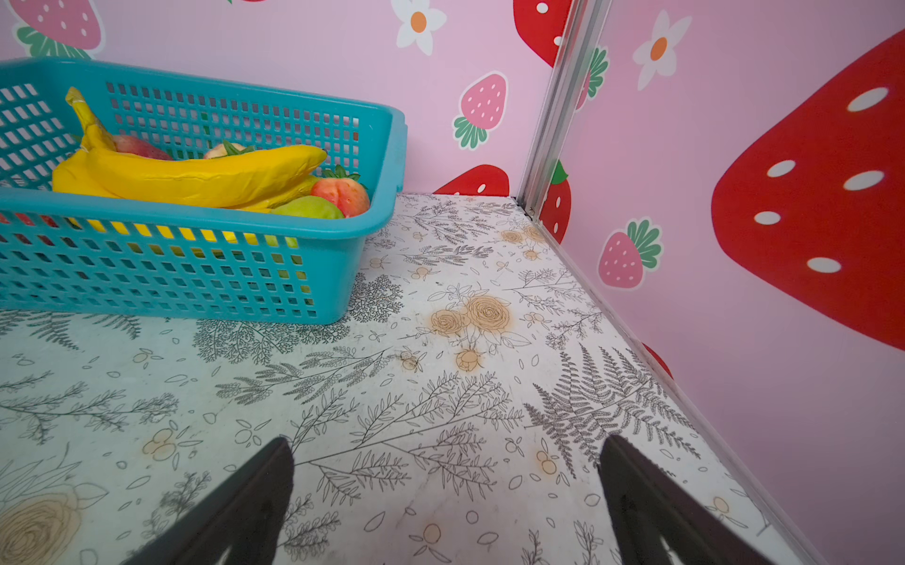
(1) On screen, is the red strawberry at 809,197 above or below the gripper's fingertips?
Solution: above
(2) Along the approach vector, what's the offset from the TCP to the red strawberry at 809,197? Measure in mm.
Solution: about 149 millimeters
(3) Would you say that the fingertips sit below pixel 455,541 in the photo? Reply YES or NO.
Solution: NO
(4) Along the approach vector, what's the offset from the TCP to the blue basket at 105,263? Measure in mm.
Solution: about 114 millimeters
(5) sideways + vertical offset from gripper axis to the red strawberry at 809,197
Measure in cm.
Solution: right by 24.7 centimeters; up by 3.6 centimeters
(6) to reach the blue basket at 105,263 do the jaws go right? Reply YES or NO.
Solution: NO
